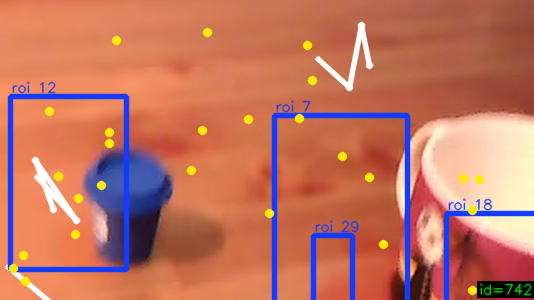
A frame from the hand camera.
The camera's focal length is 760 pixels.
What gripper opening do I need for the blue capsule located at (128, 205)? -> 2.9 centimeters.
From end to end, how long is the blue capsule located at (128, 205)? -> 5.0 centimeters.
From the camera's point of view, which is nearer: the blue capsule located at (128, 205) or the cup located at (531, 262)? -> The cup.
